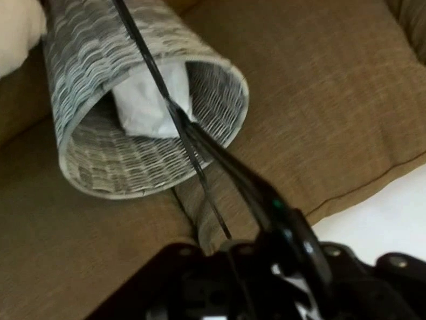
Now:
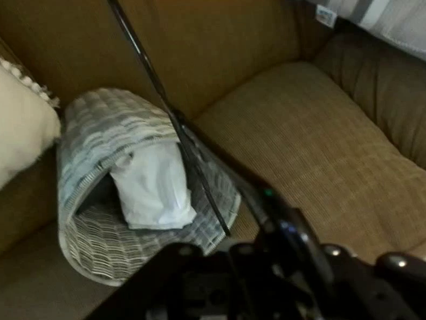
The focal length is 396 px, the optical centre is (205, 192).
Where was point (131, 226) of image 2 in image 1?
[128, 133]
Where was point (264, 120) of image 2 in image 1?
[275, 12]
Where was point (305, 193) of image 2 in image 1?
[313, 104]
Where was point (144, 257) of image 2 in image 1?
[143, 167]
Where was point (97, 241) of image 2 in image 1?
[94, 152]
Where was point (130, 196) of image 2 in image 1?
[128, 104]
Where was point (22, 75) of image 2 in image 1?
out of view
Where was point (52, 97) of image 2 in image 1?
out of view
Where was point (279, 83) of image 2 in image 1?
out of view
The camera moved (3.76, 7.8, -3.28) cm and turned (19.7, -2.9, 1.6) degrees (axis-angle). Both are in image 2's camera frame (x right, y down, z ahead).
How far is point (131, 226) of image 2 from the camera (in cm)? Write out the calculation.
In image 1: (128, 133)
Lens distortion: small
Without the rotation = (128, 133) rotated by (-19.7, 2.9, -1.6) degrees = (148, 272)
Disparity in y = 272 − 226 = 46 px
Pixels from centre = 272 − 192 = 80 px
Depth = (focal length × move down − pixels from centre × move ahead) ÷ disparity = (396 × 7.8 − 80 × (-3.28)) ÷ 46 = (3088.8 − (-262.4)) ÷ 46 = 3351.2 ÷ 46 = 72.9 cm
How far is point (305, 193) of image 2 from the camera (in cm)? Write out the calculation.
In image 1: (313, 104)
Lens distortion: small
Without the rotation = (313, 104) rotated by (-19.7, 2.9, -1.6) degrees = (332, 238)
Disparity in y = 238 − 193 = 45 px
Pixels from centre = 238 − 192 = 46 px
Depth = (focal length × move down − pixels from centre × move ahead) ÷ disparity = (396 × 7.8 − 46 × (-3.28)) ÷ 45 = (3088.8 − (-150.88)) ÷ 45 = 3239.68 ÷ 45 = 72.0 cm
